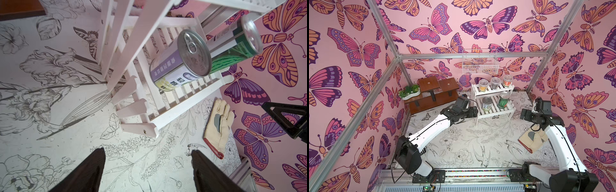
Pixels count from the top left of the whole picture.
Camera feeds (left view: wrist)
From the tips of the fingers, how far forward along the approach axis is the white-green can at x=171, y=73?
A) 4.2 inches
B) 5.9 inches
A

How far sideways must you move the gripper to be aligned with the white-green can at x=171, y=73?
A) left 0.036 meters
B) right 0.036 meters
B

